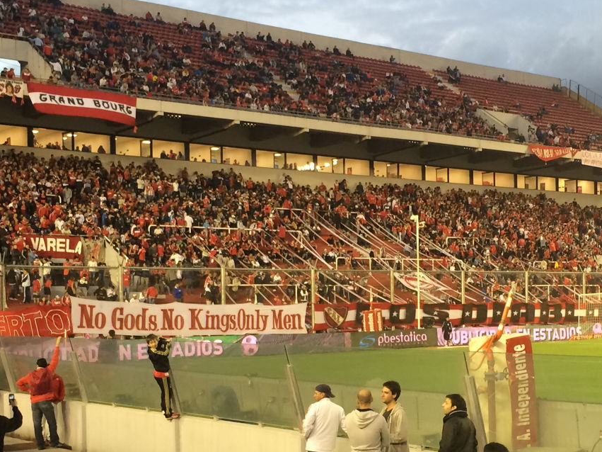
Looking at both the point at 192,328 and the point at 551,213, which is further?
the point at 551,213

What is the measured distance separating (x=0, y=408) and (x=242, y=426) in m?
8.45

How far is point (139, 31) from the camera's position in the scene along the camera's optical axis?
202 feet

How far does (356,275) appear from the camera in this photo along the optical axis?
43.5m

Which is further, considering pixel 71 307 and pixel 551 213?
pixel 551 213

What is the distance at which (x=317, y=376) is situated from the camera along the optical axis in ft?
46.5

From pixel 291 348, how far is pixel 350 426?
74.6 ft

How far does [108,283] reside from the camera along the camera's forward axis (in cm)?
3072

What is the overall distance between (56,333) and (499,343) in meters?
17.2

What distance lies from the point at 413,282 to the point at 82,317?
23719mm

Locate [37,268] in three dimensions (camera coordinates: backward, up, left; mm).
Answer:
(-29325, -1278, 7513)

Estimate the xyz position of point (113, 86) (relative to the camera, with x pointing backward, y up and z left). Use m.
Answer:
(-52.94, 7.06, 9.53)

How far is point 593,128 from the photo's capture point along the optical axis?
78456 mm

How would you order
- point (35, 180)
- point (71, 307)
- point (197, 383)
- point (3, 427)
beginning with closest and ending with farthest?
point (3, 427), point (197, 383), point (71, 307), point (35, 180)

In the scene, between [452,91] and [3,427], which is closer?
[3,427]

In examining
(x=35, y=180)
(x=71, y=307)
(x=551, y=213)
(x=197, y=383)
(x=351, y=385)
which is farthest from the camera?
(x=551, y=213)

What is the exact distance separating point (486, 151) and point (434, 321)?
2777 cm

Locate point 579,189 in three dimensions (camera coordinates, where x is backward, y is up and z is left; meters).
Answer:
(-75.18, 2.90, -21.61)

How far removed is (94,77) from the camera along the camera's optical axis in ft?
174

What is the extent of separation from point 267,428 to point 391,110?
52251mm

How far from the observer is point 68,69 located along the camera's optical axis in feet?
172

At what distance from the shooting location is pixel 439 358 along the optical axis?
34.1 metres

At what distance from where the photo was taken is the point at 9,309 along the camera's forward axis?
28.0m
